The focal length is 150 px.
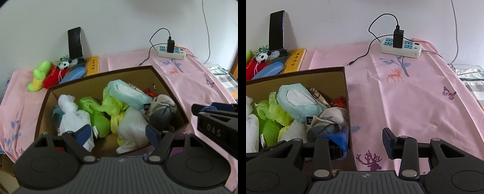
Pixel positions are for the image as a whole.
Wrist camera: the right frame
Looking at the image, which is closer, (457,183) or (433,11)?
(457,183)

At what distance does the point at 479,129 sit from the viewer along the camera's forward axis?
0.308 meters

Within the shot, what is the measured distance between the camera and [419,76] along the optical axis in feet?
1.520

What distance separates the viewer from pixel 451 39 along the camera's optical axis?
2.186ft

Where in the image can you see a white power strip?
(401, 47)

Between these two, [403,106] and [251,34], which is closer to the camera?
[403,106]

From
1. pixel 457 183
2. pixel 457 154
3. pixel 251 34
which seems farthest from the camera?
pixel 251 34

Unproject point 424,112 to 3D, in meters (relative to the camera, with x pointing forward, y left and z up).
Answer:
(0.360, -0.152, -0.039)

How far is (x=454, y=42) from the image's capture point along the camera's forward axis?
68.0 cm

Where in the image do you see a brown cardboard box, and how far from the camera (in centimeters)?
(327,77), 32.7 centimeters

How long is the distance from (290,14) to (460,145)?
712mm

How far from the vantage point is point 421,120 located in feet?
1.125

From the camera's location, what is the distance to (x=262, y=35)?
50.3 cm

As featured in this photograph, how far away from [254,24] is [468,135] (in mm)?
850

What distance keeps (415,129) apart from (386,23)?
0.465 meters

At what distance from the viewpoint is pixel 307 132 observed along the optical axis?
0.676ft

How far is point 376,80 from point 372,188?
40.1 centimetres

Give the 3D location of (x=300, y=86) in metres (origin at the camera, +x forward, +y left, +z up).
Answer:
(0.284, 0.132, 0.020)

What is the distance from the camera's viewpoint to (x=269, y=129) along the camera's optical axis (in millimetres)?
247
